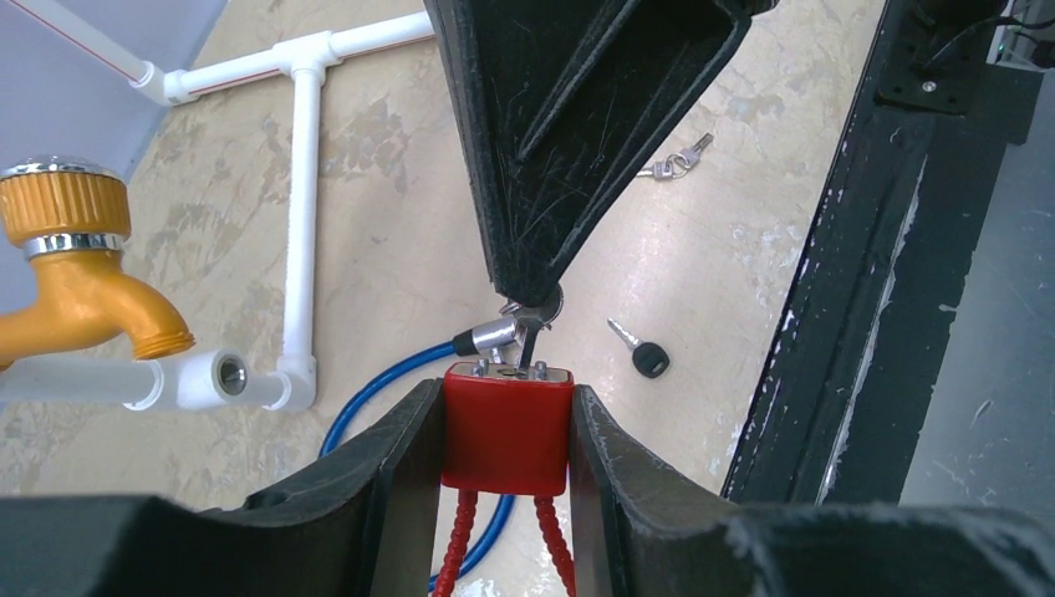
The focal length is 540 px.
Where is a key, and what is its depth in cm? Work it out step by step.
Pixel: (650, 357)
Endpoints: (609, 318), (662, 372)
Size in the image = √((662 − 609)² + (372 − 318)²) = 76 px
Physical size ≈ 6.2 cm
Distance = focal length × physical size / size in the image = 540 × 6.2 / 76 = 44.1 cm
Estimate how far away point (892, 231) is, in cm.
42.1
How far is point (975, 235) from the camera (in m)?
0.41
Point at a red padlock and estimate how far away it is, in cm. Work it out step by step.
Pixel: (506, 409)
Endpoints: (500, 493), (509, 365)
Size in the image = √((509 − 500)² + (493 − 365)²) = 128 px
Physical size ≈ 3.2 cm
Distance = focal length × physical size / size in the image = 540 × 3.2 / 128 = 13.5 cm
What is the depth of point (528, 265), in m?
0.13
